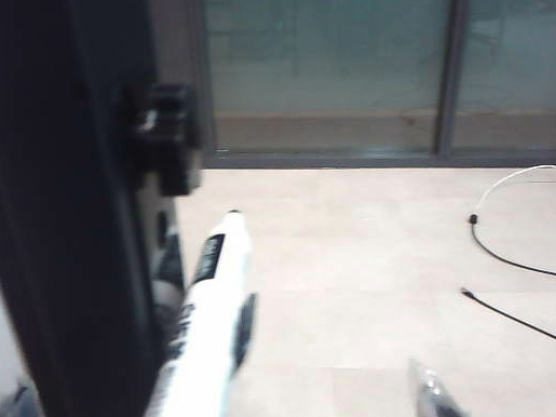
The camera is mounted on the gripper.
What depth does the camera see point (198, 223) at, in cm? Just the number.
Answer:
181.8
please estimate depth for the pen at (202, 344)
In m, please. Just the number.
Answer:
0.112
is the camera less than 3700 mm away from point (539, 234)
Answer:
Yes
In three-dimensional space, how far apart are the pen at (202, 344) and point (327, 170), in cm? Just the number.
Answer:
213.9
